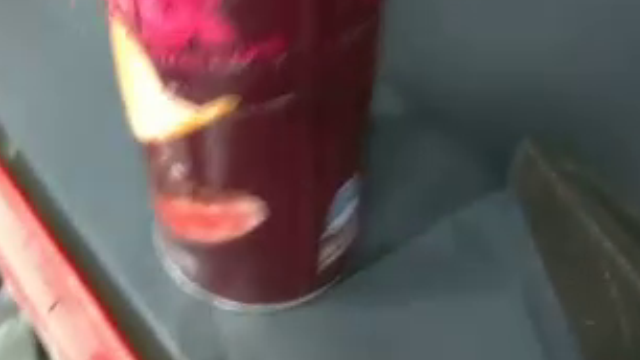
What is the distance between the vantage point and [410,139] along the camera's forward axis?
0.837 ft

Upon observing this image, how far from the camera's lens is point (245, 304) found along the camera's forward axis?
20.8 cm

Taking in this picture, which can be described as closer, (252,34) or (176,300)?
(252,34)

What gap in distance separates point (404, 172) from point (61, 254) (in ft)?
0.398

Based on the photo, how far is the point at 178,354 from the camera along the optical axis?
201 mm

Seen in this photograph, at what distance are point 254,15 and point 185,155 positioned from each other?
46 mm

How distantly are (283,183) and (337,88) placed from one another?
1.12 inches

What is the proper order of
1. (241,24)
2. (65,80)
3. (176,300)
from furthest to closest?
1. (65,80)
2. (176,300)
3. (241,24)

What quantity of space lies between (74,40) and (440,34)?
15.2cm

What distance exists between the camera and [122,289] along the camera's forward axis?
0.697 feet

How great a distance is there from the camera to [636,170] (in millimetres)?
251

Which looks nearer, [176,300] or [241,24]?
[241,24]

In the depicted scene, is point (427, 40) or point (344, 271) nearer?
point (344, 271)

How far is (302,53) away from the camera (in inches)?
5.14

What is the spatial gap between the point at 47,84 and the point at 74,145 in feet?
0.117

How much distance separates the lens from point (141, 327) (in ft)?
0.681

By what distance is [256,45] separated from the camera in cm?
12.5

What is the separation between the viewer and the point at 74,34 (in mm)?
279

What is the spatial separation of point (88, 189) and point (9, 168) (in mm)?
34

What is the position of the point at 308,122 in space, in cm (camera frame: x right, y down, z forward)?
(-0.3, -1.2, 14.9)

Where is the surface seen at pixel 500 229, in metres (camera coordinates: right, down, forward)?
(0.057, 0.016, 0.235)

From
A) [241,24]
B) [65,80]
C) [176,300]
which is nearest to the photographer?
[241,24]

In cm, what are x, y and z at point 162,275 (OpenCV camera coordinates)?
(-5.1, 3.1, 21.6)
